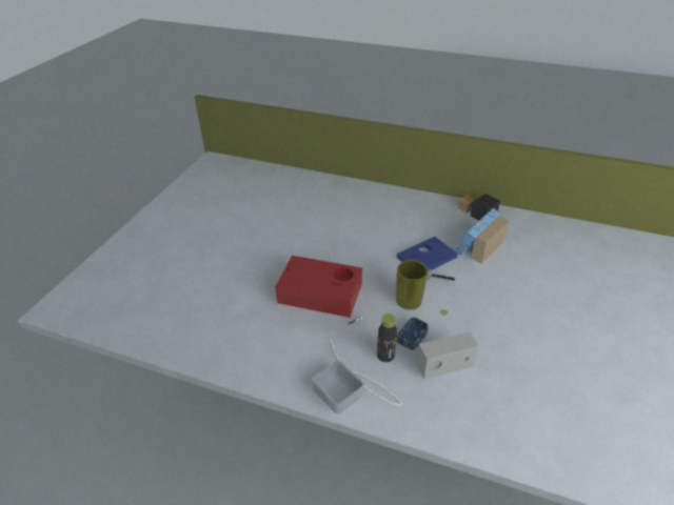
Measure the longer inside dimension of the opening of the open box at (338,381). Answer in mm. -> 84
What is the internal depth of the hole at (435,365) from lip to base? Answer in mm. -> 7
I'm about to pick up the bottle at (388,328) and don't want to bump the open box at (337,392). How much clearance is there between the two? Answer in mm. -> 87
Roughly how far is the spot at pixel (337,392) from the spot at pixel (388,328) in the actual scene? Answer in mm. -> 179
